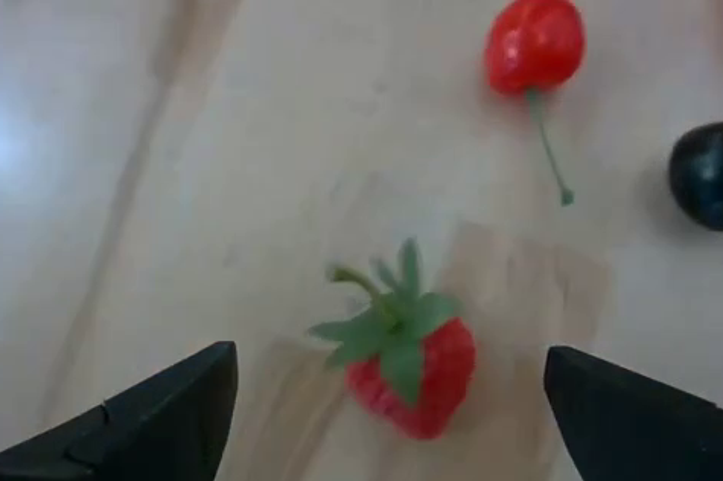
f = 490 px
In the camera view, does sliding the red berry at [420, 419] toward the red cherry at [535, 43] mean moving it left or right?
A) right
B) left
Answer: A
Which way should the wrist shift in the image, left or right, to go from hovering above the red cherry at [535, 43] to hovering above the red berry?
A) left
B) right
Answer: A
